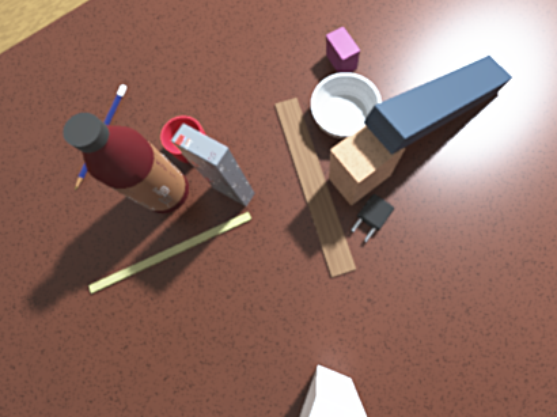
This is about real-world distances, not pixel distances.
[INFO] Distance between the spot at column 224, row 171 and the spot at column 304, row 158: 6 inches
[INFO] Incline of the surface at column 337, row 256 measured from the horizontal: 0°
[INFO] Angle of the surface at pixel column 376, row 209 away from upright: 90°
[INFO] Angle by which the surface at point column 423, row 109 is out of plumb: 64°
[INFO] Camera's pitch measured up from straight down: 15°
